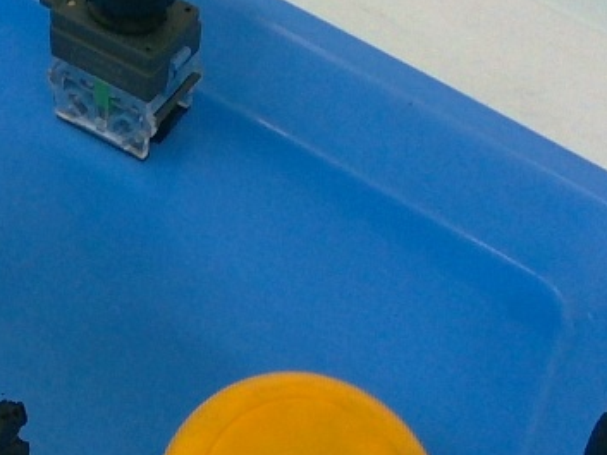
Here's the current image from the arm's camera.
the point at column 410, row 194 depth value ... 23cm
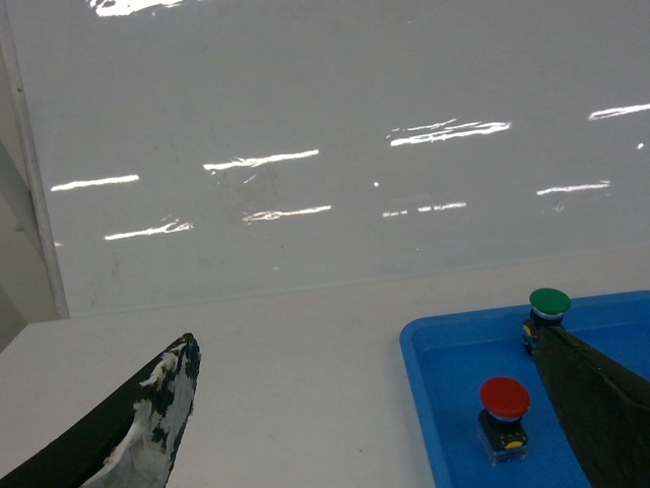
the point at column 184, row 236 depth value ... 63cm
